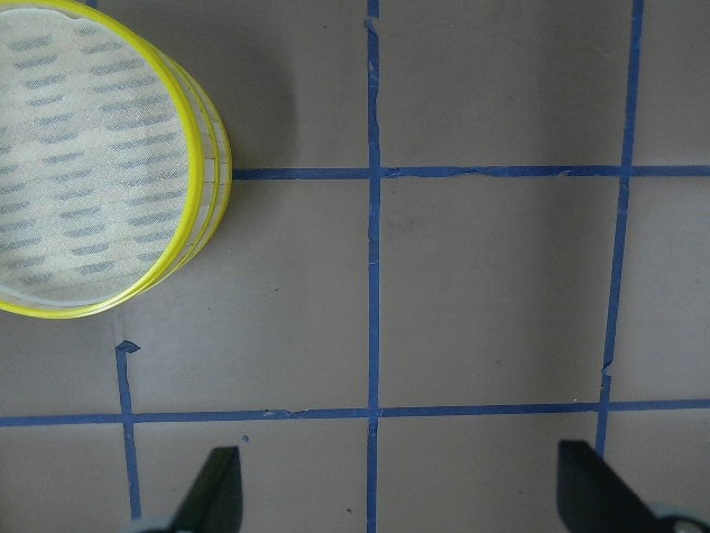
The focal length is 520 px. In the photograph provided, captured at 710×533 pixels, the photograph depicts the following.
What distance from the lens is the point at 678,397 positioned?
53.8 cm

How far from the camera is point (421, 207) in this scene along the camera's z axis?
0.492 metres

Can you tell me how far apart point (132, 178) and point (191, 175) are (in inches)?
2.49

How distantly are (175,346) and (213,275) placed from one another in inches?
3.18

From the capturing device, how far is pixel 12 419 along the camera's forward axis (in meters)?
0.517

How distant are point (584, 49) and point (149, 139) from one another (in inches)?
15.09

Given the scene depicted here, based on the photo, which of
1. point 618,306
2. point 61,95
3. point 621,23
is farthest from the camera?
point 618,306

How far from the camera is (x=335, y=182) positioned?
1.592 ft

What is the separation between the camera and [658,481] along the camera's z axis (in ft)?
1.821

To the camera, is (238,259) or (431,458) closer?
(238,259)

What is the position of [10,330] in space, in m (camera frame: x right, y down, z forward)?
(-0.331, 0.062, 0.501)

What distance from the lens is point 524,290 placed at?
51.1cm

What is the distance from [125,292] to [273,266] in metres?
0.156

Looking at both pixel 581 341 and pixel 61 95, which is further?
pixel 581 341

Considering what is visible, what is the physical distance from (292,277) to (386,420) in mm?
175

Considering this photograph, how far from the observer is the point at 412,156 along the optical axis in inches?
19.02

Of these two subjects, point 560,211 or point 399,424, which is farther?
point 399,424

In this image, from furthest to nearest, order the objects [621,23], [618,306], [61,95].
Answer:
[618,306] > [621,23] > [61,95]

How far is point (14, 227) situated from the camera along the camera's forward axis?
0.395 metres

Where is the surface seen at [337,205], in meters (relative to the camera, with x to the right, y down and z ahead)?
(-0.017, -0.057, 0.489)

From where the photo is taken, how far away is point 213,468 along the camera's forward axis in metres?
0.131

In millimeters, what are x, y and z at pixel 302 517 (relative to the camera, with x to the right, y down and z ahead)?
(-55, 264, 548)

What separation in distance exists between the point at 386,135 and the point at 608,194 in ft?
0.720
